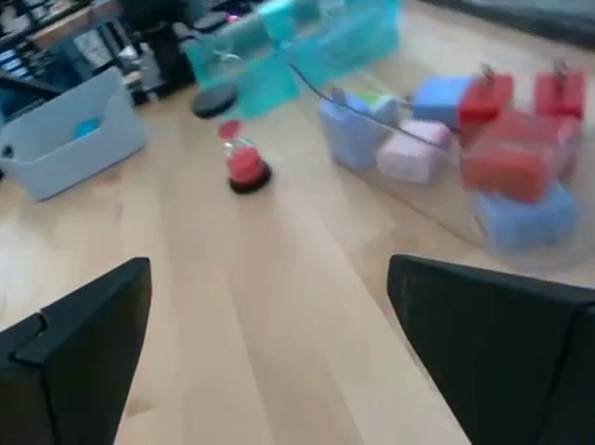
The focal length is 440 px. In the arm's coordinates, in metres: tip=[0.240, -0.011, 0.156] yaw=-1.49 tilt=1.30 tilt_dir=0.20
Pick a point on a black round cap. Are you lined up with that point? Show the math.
Black round cap: pixel (217, 102)
Where the gripper would land if lowered vertically: below the image
Error right in the image ≈ -0.086 m
Error up in the image ≈ 0.405 m
Image right, in the arm's axes = (cos(yaw), sin(yaw)) = (cos(-1.49), sin(-1.49)) = (0.081, -0.997)
Image up, in the arm's axes = (-sin(yaw), cos(yaw)) = (0.997, 0.081)
Move = error right · image right + error up · image up = -0.086 · (0.081, -0.997) + 0.405 · (0.997, 0.081) = (0.397, 0.119) m
Target = tip + move = (0.240, -0.011) + (0.397, 0.119) = (0.637, 0.108) m
Length of the move = √(0.397² + 0.119²) = 0.414 m
Lined up (within 0.02 m)? 0.414 ≥ 0.02, so no
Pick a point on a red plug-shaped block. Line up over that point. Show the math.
Red plug-shaped block: pixel (520, 155)
Where the gripper would land if lowered vertically: below the image
Error right in the image ≈ 0.126 m
Error up in the image ≈ 0.146 m
Image right, in the arm's axes = (cos(yaw), sin(yaw)) = (cos(-1.49), sin(-1.49)) = (0.081, -0.997)
Image up, in the arm's axes = (-sin(yaw), cos(yaw)) = (0.997, 0.081)
Move = error right · image right + error up · image up = 0.126 · (0.081, -0.997) + 0.146 · (0.997, 0.081) = (0.156, -0.114) m
Target = tip + move = (0.240, -0.011) + (0.156, -0.114) = (0.396, -0.125) m
Length of the move = √(0.156² + (-0.114)²) = 0.193 m
Lined up before moving (within 0.02 m)? 0.193 ≥ 0.02, so no
